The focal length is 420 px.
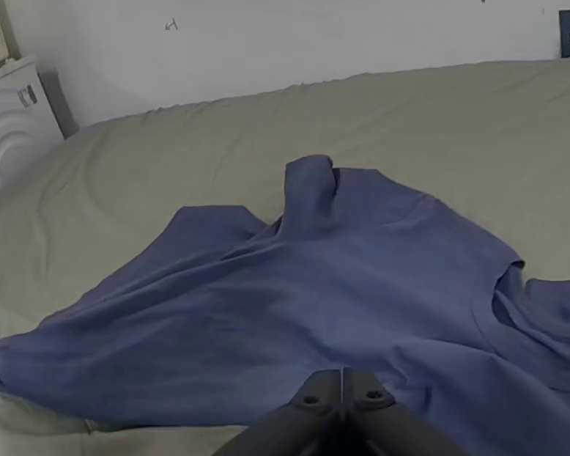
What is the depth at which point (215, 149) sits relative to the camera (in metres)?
0.847

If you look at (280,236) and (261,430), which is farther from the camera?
(280,236)

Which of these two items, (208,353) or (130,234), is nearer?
(208,353)

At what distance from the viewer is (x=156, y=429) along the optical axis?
1.074 ft

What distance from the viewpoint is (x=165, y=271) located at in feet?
1.678

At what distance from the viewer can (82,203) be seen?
2.613 feet

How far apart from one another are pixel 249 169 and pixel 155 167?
25.5 cm

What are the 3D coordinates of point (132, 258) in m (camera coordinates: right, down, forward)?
(-0.215, 0.044, 0.566)

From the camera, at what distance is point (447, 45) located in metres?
1.047

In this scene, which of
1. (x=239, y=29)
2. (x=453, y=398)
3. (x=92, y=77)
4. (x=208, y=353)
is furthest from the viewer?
(x=92, y=77)

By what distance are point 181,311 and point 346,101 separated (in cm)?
65.3

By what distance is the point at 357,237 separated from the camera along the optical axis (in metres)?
0.467

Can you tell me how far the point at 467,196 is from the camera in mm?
481

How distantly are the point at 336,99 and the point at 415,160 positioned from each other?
0.417 m

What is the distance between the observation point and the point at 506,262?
36.5cm

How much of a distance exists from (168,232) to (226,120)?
0.497m

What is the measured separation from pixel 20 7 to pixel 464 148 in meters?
1.811

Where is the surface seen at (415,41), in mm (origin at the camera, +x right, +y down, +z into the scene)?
(365, -536, 1071)

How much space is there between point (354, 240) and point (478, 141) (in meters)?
0.294

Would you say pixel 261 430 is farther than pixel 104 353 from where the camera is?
No

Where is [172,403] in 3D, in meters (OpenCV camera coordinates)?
(-0.101, 0.153, 0.338)

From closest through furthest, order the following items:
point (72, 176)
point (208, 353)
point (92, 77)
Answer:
point (208, 353) → point (72, 176) → point (92, 77)

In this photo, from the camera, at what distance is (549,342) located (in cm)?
26.9
